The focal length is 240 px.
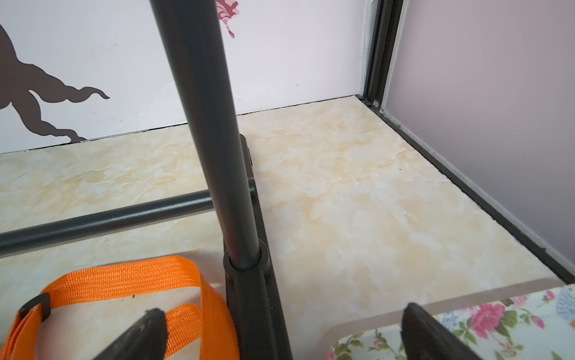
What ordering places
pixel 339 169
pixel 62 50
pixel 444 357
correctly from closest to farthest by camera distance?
pixel 444 357
pixel 339 169
pixel 62 50

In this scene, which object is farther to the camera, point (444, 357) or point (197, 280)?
point (197, 280)

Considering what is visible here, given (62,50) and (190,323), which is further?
(62,50)

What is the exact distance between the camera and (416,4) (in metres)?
0.382

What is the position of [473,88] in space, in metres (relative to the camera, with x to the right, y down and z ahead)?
(0.240, -0.110, 0.317)

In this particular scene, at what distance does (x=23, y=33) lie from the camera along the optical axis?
343mm

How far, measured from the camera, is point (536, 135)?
25.9cm

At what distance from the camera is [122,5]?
1.160ft

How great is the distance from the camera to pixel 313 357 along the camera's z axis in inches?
6.47

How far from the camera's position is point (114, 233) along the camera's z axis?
0.250 meters

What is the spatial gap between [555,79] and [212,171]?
0.330 metres

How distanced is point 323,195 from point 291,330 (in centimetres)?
13.7

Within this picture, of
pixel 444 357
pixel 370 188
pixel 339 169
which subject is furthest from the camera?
pixel 339 169

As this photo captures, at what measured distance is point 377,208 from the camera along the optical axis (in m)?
0.261

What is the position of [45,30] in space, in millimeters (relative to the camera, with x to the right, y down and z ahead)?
(-353, -202, 347)

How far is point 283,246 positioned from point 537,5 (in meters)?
0.331

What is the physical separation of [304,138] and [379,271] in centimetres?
21.6

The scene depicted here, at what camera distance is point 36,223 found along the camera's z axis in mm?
268

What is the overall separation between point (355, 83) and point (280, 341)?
47.7cm

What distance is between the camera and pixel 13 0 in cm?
32.3

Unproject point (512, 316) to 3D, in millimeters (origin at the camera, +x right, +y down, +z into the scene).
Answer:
(162, 92, 175)

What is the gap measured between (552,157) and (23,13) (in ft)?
2.205
